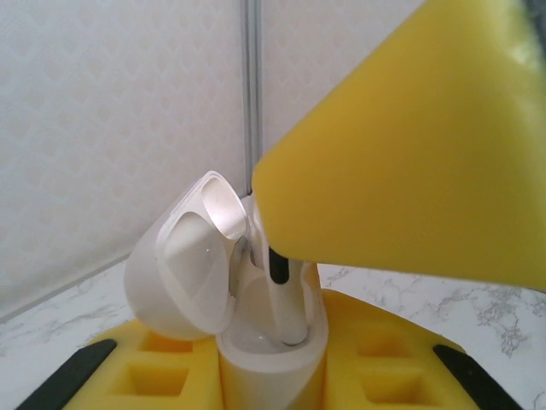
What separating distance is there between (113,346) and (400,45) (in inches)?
2.89

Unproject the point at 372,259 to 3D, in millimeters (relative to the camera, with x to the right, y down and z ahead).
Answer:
(12, 7, 41)

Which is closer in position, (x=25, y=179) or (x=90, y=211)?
(x=25, y=179)

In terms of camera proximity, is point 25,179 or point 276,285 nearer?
point 276,285

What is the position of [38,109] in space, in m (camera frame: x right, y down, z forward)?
(-0.336, -0.136, 0.476)

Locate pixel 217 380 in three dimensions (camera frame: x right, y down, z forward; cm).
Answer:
(-1.0, 3.4, 6.4)

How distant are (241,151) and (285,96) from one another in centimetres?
18.4

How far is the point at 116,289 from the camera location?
1.807ft

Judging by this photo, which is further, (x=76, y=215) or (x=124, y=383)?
(x=76, y=215)

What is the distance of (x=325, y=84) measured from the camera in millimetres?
724

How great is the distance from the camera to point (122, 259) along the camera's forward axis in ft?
2.093

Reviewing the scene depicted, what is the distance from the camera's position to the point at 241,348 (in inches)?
2.70

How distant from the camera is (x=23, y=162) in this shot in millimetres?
479

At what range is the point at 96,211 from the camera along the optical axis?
23.46 inches

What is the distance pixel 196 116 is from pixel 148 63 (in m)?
0.152

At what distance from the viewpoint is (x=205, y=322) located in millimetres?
70

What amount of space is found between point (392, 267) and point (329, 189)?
12mm

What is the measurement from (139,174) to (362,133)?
0.664m

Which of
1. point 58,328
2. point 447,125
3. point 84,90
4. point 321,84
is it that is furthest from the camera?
point 321,84

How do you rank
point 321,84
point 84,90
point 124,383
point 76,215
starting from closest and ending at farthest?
point 124,383 → point 84,90 → point 76,215 → point 321,84

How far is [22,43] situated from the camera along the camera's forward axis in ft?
1.442

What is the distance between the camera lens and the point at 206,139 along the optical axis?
0.764m

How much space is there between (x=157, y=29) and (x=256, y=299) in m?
0.640
